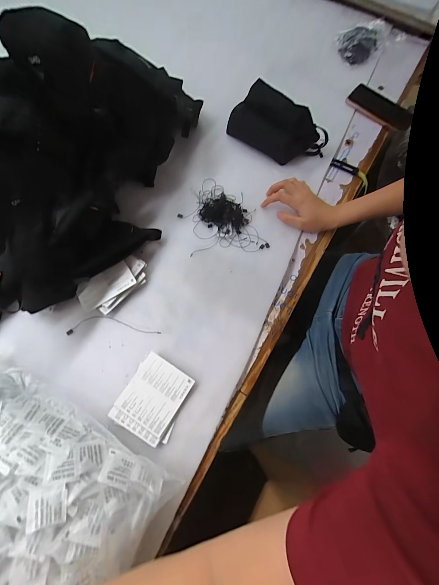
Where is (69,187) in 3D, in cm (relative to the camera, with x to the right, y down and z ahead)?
(-25.2, -17.6, 43.6)

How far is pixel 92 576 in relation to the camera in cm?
29.9

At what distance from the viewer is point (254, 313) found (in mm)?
485

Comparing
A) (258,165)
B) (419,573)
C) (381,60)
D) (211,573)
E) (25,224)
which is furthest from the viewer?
(381,60)

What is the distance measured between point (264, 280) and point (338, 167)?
13.48 inches

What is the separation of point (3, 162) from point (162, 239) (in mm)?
258

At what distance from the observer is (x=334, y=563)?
0.17m

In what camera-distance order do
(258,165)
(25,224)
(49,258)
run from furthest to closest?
(258,165) → (25,224) → (49,258)

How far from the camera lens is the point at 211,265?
501 mm

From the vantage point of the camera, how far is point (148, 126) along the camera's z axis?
18.11 inches

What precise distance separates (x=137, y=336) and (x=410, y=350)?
391mm

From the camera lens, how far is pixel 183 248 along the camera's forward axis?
0.51m

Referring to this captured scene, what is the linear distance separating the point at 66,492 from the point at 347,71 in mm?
1089

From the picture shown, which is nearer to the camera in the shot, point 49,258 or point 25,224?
point 49,258

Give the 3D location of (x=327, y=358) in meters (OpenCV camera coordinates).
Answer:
(0.202, 0.125, 0.488)

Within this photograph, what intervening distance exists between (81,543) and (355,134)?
909 mm

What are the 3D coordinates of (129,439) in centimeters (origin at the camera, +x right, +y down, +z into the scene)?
(-13.8, 22.6, 40.0)

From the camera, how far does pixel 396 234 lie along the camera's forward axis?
0.988 ft

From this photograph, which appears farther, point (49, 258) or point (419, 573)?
point (49, 258)

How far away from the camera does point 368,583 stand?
6.37 inches

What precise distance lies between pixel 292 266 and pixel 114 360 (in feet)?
1.22

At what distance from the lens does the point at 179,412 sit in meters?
0.42

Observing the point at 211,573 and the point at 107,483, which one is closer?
the point at 211,573
